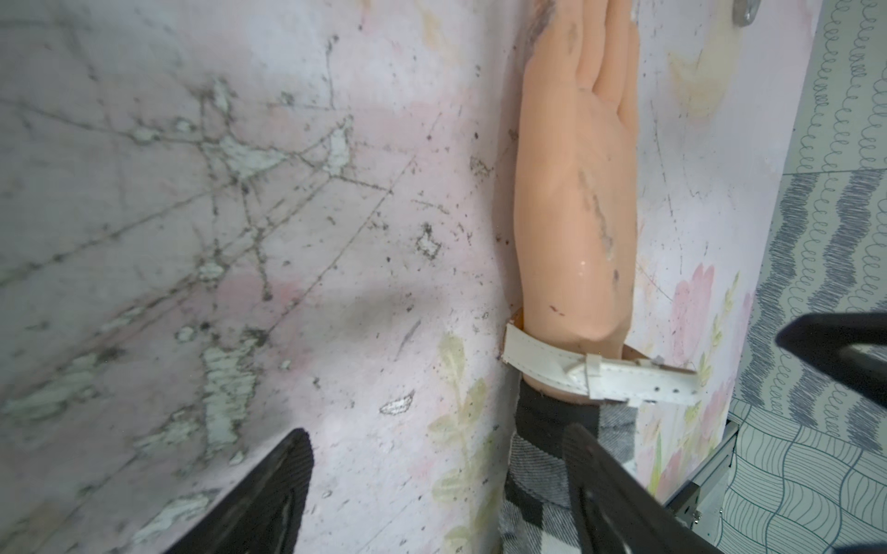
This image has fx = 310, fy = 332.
Query: What's the distance between the gripper's fingertips and the strap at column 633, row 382? A rough figure will do.
Result: Approximately 7 centimeters
